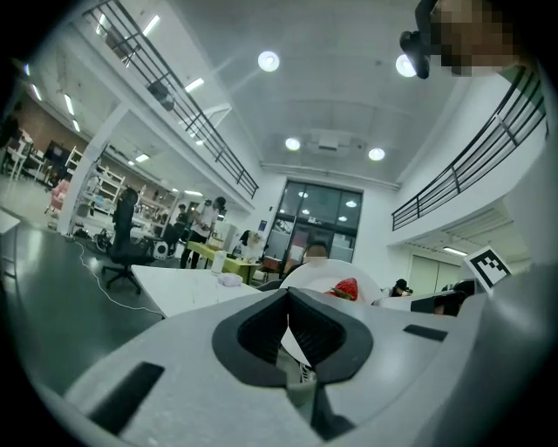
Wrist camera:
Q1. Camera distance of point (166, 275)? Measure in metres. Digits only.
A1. 0.600

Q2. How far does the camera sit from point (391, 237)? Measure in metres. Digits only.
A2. 4.313

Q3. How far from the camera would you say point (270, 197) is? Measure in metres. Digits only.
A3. 6.172

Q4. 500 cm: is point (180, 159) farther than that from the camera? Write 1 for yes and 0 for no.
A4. 0

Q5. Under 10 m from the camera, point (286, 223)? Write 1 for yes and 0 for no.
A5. 1

